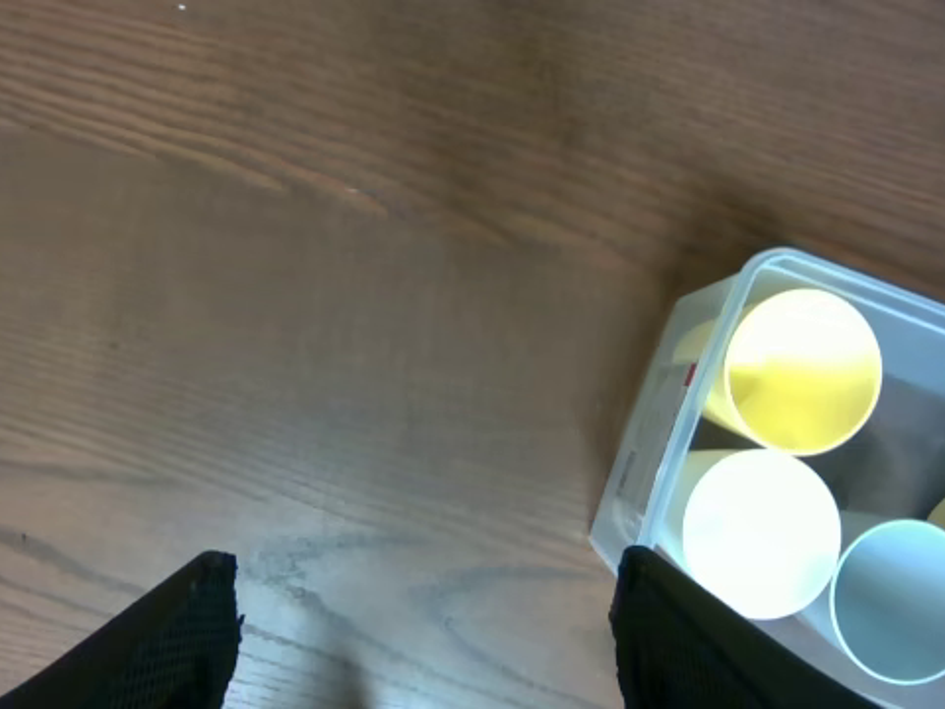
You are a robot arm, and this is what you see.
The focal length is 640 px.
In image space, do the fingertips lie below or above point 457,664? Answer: above
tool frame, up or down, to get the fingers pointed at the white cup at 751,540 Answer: down
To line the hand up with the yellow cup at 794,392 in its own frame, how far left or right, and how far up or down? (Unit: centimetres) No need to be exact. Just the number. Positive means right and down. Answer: (20, 9)
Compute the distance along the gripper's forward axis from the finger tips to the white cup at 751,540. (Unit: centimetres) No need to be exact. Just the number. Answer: 16
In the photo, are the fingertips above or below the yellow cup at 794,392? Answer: below
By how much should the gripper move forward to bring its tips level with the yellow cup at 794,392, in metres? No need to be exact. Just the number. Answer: 0.21
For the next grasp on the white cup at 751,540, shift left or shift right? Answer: right
